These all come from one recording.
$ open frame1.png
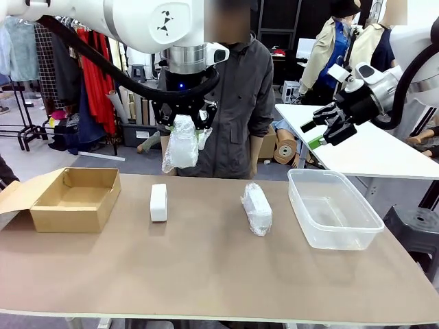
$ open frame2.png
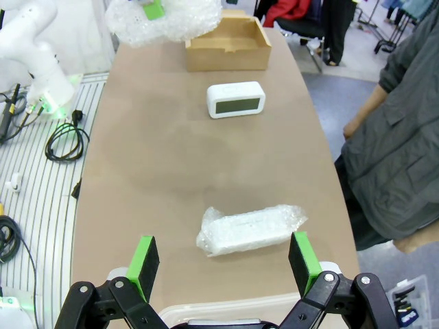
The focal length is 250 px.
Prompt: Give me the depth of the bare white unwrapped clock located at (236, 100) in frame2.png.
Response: 22.5 inches

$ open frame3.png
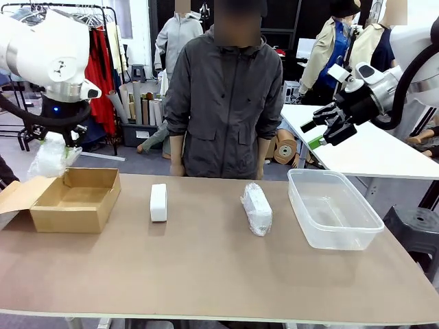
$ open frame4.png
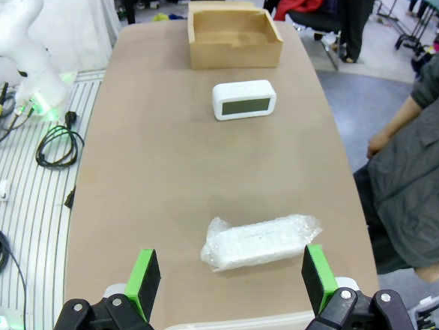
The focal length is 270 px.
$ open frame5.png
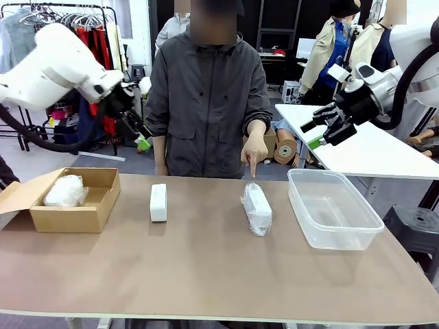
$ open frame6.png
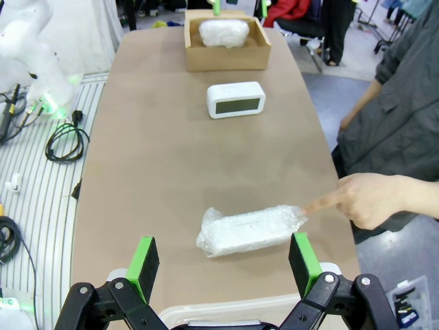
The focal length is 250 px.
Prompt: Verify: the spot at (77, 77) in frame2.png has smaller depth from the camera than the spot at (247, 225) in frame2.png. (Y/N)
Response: N

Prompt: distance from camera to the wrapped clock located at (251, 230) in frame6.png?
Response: 16.0 inches

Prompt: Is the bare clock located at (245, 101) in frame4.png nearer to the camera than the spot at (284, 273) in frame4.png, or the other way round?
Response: the spot at (284, 273) in frame4.png

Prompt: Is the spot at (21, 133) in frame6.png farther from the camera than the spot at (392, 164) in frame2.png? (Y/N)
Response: Y

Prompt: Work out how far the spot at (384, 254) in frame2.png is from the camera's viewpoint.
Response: 52.9 inches

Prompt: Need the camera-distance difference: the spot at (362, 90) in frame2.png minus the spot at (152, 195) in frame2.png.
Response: 62.5 inches

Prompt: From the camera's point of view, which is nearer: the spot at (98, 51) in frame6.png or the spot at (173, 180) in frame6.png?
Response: the spot at (173, 180) in frame6.png

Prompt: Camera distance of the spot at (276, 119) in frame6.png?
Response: 24.6 inches

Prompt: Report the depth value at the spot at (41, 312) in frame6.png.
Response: 18.1 inches

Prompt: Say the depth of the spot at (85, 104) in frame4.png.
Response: 32.3 inches

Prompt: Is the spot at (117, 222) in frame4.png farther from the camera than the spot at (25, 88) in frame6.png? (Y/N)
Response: N

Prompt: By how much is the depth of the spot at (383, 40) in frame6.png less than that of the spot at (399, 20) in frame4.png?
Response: 18.6 inches

